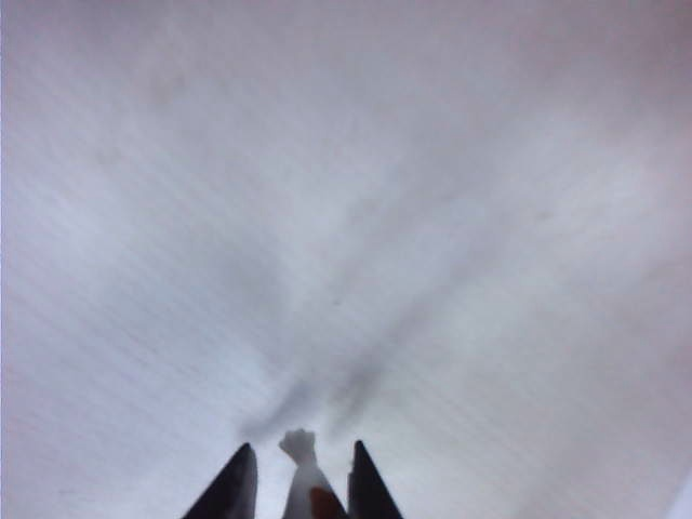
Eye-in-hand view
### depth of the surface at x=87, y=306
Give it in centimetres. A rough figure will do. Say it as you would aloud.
eleven centimetres

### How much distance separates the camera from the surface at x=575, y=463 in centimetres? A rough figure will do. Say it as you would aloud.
thirteen centimetres

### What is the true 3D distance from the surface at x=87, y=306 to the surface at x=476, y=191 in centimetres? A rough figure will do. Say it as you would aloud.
nine centimetres

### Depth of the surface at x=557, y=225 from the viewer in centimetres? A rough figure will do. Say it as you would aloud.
eleven centimetres

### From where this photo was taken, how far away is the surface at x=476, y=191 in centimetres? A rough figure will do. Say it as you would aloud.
ten centimetres

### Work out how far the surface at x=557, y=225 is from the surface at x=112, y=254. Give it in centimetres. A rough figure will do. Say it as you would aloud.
ten centimetres

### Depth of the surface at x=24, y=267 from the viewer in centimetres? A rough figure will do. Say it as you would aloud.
eleven centimetres

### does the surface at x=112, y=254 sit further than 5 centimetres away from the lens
yes

